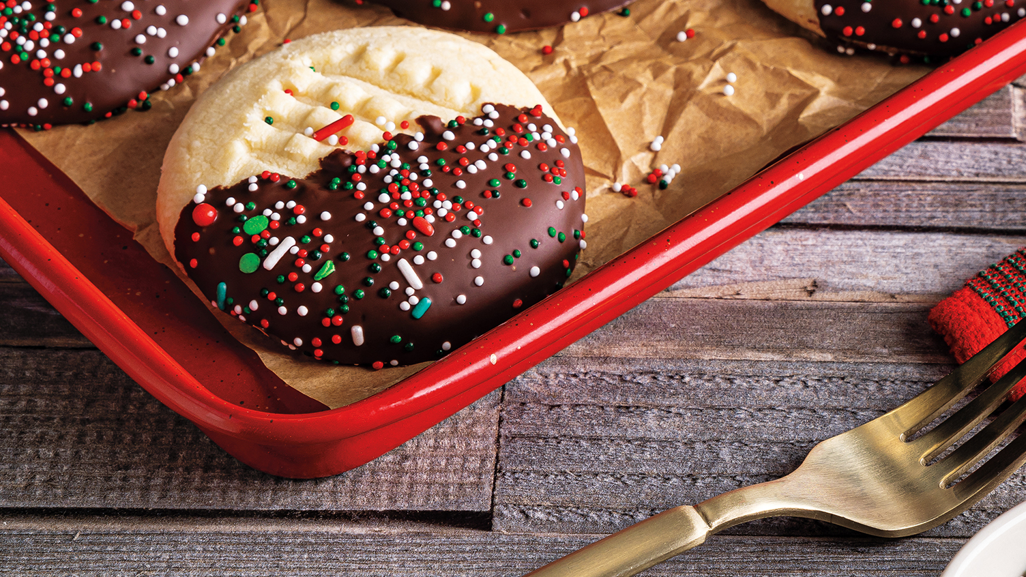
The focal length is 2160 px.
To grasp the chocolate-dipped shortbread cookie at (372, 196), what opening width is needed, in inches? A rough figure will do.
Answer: 3 inches
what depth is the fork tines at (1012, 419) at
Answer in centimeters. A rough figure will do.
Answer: 32 centimeters
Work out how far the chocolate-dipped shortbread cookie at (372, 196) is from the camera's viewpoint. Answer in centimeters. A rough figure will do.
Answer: 34 centimeters
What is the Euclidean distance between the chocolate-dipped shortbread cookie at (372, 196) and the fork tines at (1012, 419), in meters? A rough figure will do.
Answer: 0.11 meters
